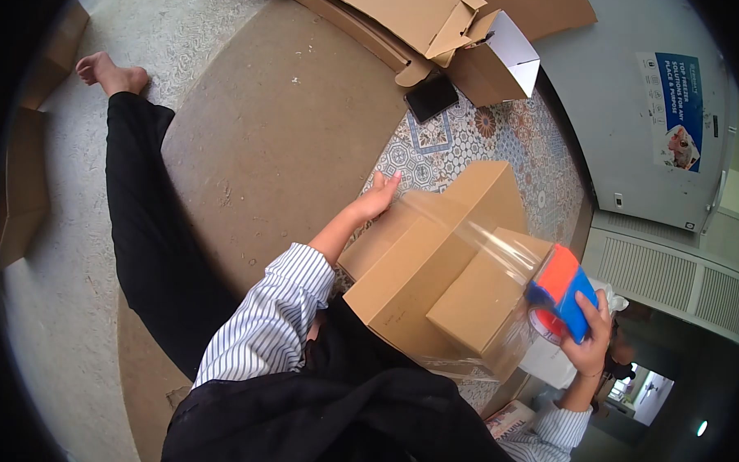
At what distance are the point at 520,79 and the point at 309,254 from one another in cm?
63.5

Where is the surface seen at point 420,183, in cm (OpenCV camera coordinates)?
(11.8, -11.0, 57.1)

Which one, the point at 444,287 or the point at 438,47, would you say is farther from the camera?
the point at 438,47

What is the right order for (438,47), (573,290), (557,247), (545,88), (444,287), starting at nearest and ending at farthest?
(573,290), (557,247), (444,287), (438,47), (545,88)

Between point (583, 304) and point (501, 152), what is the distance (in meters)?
0.619

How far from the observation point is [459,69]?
495 mm

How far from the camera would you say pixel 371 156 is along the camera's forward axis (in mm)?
513

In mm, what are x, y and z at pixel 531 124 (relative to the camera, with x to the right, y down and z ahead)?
(605, -409, 741)

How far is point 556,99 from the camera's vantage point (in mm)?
692

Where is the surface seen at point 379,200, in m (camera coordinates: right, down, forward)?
(0.016, -0.050, 0.412)

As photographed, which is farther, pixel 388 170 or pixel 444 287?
pixel 388 170

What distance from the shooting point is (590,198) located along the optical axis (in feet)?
3.783

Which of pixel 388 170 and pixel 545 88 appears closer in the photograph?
pixel 388 170

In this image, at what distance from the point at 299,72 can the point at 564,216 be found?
1278 millimetres

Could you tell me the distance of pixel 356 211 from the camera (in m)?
0.399

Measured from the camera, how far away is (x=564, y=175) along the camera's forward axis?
3.044 ft

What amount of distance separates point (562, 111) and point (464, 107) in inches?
22.86

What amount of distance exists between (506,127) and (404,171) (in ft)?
1.419

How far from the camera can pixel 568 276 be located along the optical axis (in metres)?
0.201

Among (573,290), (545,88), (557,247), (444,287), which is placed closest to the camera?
(573,290)

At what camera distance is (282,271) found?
1.052 ft

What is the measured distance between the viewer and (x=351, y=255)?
0.480 m

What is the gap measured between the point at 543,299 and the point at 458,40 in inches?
19.75
